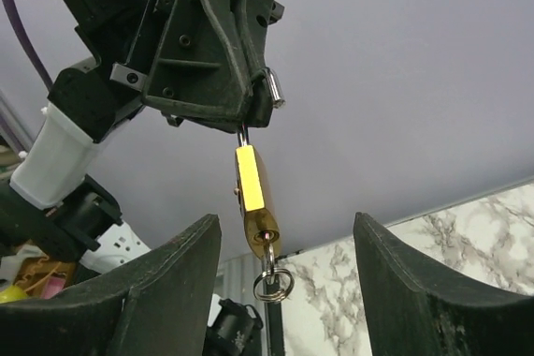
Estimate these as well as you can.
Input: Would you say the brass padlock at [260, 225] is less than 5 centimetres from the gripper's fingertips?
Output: yes
